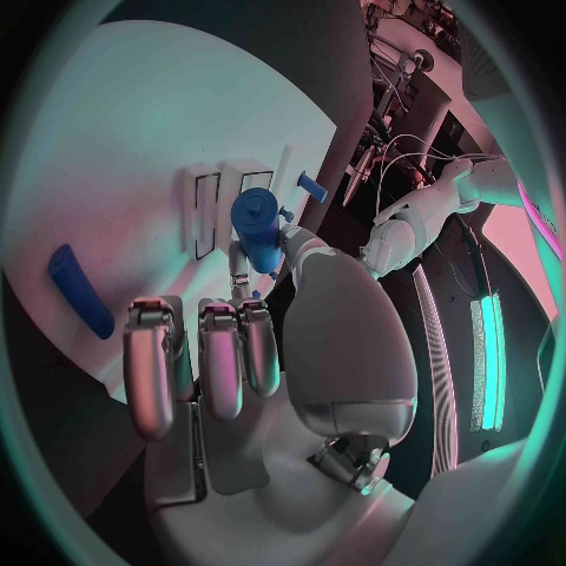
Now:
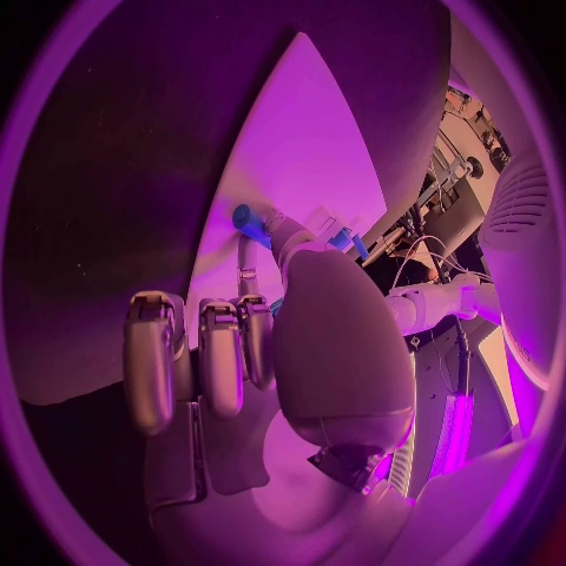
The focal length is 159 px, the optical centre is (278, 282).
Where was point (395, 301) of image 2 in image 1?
[385, 228]
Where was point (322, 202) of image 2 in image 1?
[176, 165]
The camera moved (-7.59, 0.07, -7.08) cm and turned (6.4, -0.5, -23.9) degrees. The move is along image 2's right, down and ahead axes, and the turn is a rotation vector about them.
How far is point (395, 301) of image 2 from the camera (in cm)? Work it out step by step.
In image 1: (385, 228)
Lens distortion: too large to triangulate
Depth ~ 35.2 cm
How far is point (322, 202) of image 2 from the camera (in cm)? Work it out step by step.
In image 1: (176, 165)
Lens distortion: too large to triangulate
Depth ~ 14.7 cm
